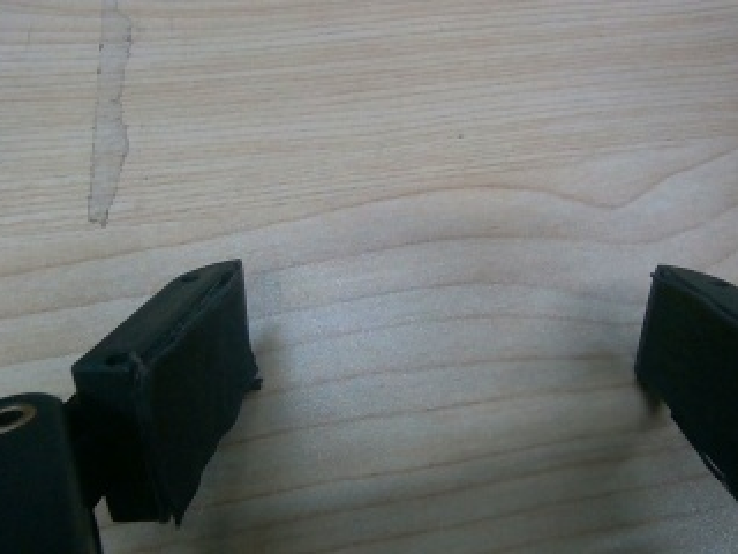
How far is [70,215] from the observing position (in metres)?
0.14

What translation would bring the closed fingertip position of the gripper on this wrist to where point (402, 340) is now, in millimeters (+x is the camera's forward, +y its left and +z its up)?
(22, 7, -9)

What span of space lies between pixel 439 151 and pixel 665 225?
0.238 feet

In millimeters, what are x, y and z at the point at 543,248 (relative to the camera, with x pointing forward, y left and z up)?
(143, -51, 8)

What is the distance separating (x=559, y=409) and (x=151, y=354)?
103 millimetres

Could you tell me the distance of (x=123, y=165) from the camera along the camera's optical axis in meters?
0.15

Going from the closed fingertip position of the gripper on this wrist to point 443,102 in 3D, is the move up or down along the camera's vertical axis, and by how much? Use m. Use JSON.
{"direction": "up", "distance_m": 0.063}

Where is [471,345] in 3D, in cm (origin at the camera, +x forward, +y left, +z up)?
(13.4, -2.8, -1.8)

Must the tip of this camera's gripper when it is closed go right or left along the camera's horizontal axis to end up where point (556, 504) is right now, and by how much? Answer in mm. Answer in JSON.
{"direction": "right", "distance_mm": 31}

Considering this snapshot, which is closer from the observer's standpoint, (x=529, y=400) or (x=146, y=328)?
(x=146, y=328)

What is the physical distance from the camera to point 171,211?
14.5cm

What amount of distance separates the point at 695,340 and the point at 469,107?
103 mm

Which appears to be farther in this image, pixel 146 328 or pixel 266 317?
pixel 266 317

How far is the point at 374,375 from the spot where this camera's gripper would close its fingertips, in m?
0.03

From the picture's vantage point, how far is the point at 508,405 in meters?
0.13

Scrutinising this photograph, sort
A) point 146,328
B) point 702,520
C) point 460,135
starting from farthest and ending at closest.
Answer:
1. point 460,135
2. point 702,520
3. point 146,328

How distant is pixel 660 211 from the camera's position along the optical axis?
148 millimetres

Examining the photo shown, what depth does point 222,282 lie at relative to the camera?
9.1 centimetres

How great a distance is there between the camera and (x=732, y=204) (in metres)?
0.15

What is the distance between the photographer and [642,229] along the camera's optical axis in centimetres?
14.6

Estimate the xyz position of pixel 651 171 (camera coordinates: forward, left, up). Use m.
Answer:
(0.152, -0.089, 0.033)

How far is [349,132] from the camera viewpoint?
155 millimetres

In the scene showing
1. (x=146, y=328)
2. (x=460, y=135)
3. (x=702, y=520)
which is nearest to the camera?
(x=146, y=328)

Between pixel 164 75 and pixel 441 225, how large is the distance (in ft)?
0.33

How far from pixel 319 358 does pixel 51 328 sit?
0.07m

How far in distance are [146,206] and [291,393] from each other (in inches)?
2.66
